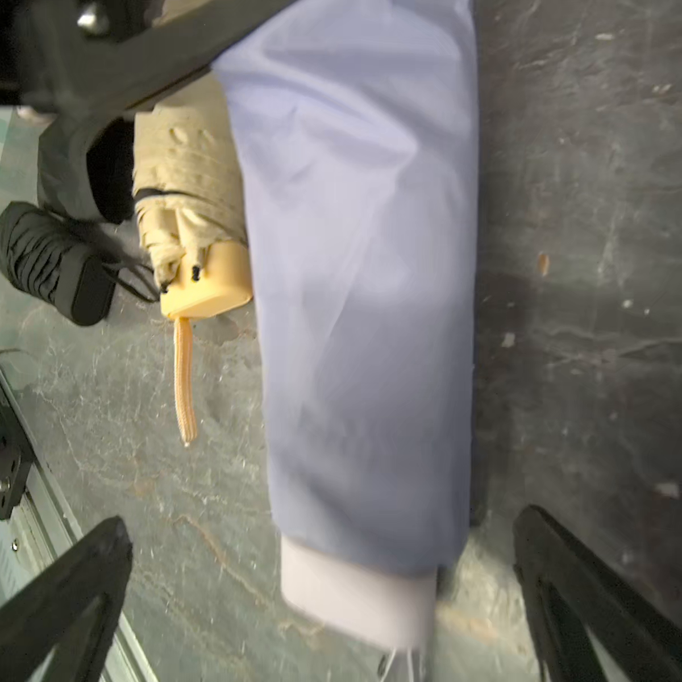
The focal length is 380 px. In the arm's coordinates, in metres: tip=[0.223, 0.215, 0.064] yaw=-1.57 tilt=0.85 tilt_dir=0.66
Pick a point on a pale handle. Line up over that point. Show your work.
Pale handle: at (358, 595)
Spot straight below the gripper: (408, 500)
Error right in the image ≈ -0.005 m
Error up in the image ≈ -0.022 m
Image right, in the arm's axes = (cos(yaw), sin(yaw)) = (cos(-1.57), sin(-1.57)) = (0.001, -1.000)
Image up, in the arm's axes = (-sin(yaw), cos(yaw)) = (1.000, 0.001)
Move = error right × image right + error up × image up = -0.005 × (0.001, -1.000) + (-0.022) × (1.000, 0.001) = (-0.022, 0.005) m
Goal = tip + move = (0.223, 0.215) + (-0.022, 0.005) = (0.201, 0.220) m
Length of the move = √((-0.022)² + 0.005²) = 0.023 m
Already lined up (within 0.02 m)? 0.023 ≥ 0.02, so no
